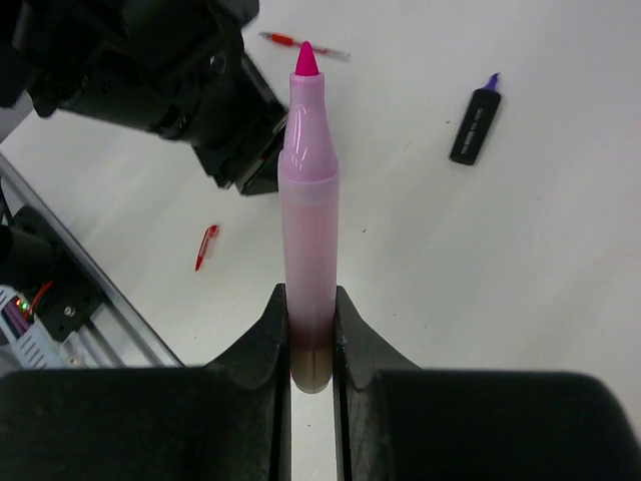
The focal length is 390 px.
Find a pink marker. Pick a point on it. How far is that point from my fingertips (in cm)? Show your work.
Where the fingertips would meet: at (313, 296), depth ≈ 14.9 cm
Pink marker: at (307, 164), depth ≈ 8.4 cm
Ahead = object depth - fingertip depth = 8.4 - 14.9 = -6.5 cm
Right of the fingertips ≈ 0.0 cm
Down from the fingertips ≈ -3.7 cm
Straight-line distance = sqrt(ahead^2 + right^2 + down^2) = sqrt((-6.5)^2 + 0.0^2 + (-3.7)^2) = 7.5 cm
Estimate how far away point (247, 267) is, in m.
0.391
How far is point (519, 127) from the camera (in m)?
0.359
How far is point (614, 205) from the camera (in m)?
0.315
